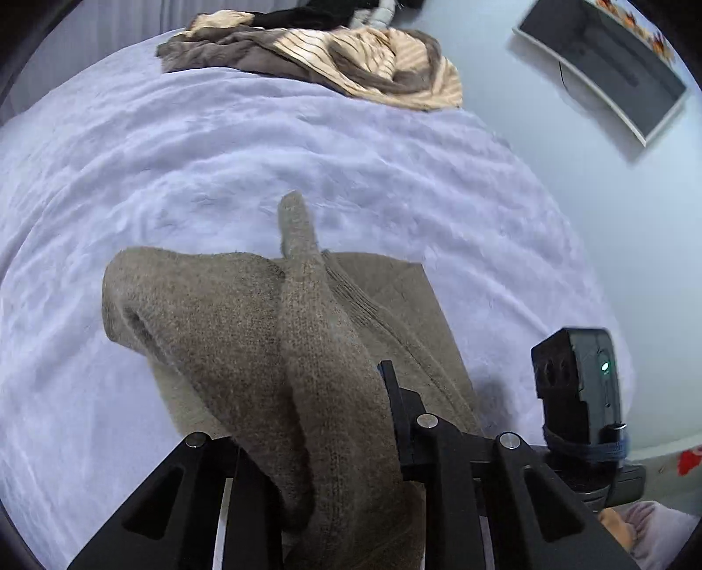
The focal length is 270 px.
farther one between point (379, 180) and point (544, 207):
Point (544, 207).
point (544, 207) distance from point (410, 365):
41 centimetres.
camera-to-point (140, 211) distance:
22 centimetres.
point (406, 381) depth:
21 centimetres.
